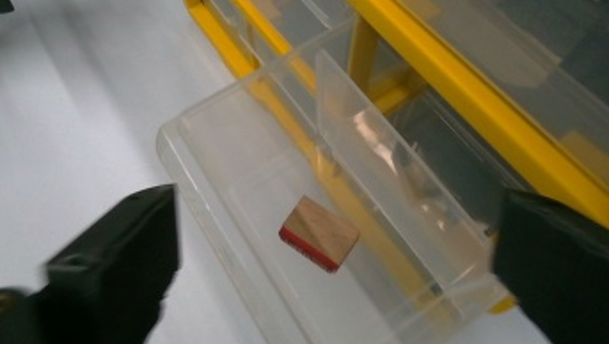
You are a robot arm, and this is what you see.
Distance from camera: which is greater, pixel (x=375, y=77) or pixel (x=94, y=169)? pixel (x=94, y=169)
Tell me how far into the scene pixel (x=478, y=337) sits, measured from the camera. about 30.0 cm
Is the distance from the camera to pixel (x=48, y=70) smaller than the distance from the camera to pixel (x=13, y=242)? nope
How far away from the viewer does pixel (x=340, y=270) sit? about 32.1 cm
